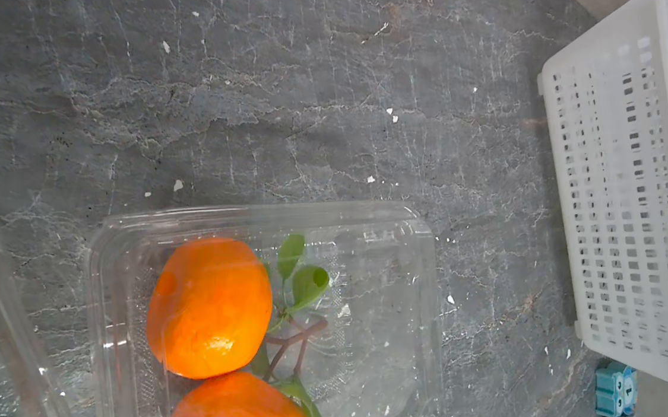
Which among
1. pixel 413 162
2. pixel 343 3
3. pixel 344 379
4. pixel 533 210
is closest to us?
pixel 344 379

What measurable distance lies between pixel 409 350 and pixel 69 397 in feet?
0.74

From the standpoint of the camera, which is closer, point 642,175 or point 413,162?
point 413,162

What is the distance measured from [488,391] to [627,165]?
22.6 cm

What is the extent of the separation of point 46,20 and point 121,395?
170 millimetres

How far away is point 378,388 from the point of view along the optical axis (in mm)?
281

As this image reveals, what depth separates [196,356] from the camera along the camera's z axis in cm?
15.5

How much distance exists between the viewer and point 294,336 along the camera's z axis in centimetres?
24.5

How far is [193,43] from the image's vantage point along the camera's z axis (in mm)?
225

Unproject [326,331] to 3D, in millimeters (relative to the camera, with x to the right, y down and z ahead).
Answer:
(-5, 77, 259)

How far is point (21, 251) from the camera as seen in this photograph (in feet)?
0.55

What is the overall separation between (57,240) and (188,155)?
0.247 feet

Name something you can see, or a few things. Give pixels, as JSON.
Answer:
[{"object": "back container", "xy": [269, 375]}]

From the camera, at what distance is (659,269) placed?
0.37 metres

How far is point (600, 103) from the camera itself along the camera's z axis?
39.0cm

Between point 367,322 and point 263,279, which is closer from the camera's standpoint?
point 263,279

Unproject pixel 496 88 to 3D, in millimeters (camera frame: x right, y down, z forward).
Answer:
(149, -102, 395)

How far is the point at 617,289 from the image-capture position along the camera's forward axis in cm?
40.4
